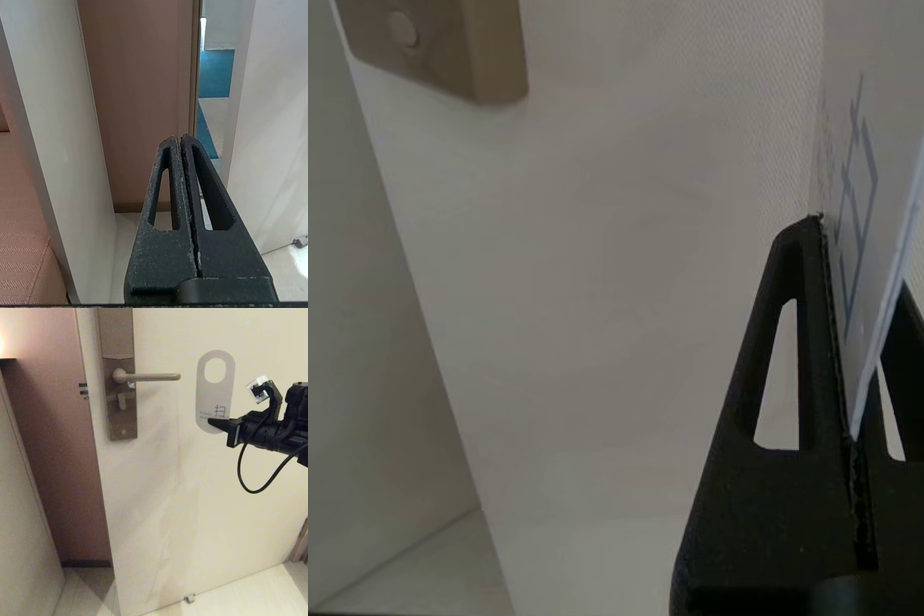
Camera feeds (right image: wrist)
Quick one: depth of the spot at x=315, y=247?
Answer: Looks like 791 mm.
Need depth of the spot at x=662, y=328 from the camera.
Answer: Around 291 mm.
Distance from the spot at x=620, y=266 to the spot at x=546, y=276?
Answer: Best guess: 54 mm.
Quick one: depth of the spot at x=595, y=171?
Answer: Its depth is about 267 mm.
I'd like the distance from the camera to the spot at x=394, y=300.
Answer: 883 mm.
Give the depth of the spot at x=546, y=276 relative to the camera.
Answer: I'd estimate 330 mm.
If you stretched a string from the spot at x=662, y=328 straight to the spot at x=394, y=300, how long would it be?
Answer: Just about 652 mm.
